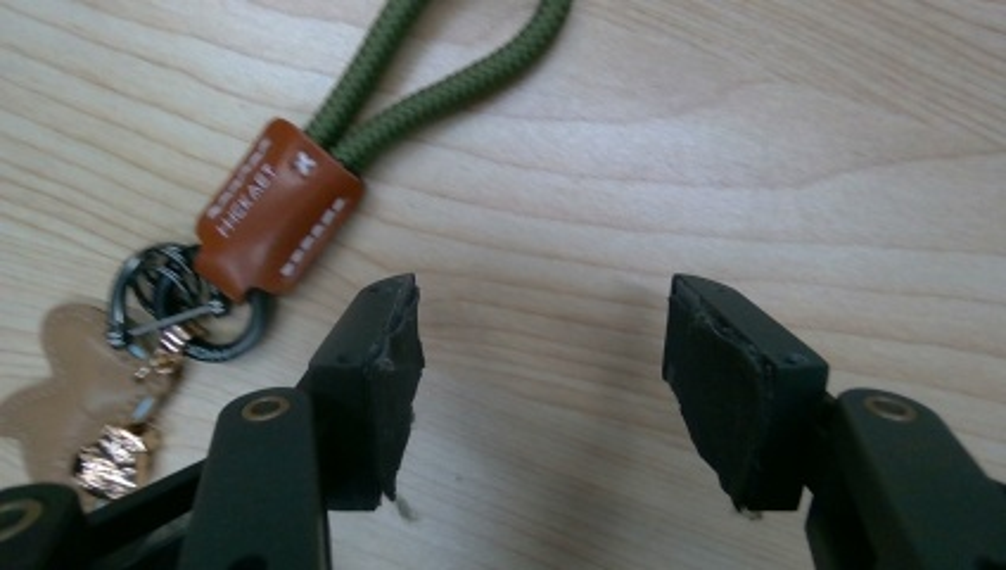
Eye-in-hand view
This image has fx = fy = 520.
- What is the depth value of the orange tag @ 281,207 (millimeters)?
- Approx. 109 millimeters
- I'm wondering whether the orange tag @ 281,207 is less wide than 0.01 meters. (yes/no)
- No
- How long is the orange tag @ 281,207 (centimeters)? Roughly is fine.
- Approx. 4 centimeters
